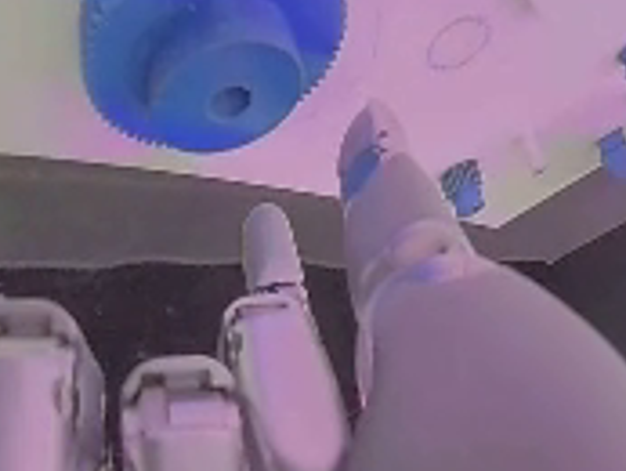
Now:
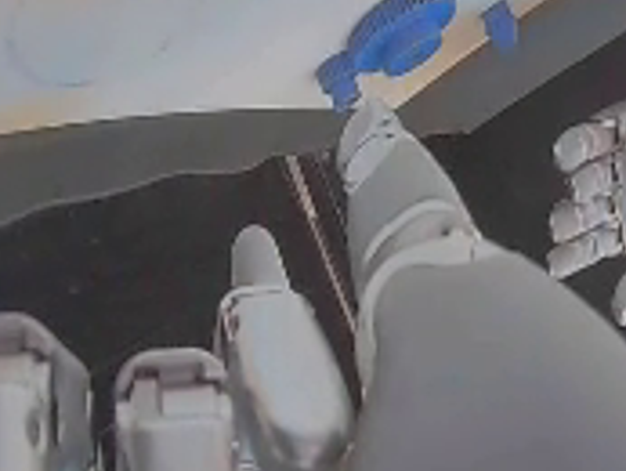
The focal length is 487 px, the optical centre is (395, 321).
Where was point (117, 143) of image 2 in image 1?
[234, 210]
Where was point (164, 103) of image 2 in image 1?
[292, 178]
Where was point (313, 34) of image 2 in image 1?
[449, 134]
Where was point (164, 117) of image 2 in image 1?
[287, 194]
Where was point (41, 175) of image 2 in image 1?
[150, 225]
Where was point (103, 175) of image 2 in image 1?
[210, 241]
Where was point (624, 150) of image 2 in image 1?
out of view
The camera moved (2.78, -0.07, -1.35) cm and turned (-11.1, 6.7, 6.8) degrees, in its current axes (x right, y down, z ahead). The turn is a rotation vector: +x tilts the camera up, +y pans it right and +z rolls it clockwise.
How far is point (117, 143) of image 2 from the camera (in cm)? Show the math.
Same point in image 1: (234, 210)
Lens distortion: too large to triangulate
Depth by eye ≈ 19.2 cm
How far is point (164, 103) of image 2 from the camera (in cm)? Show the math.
Same point in image 1: (292, 178)
Lens distortion: too large to triangulate
Depth by eye ≈ 18.6 cm
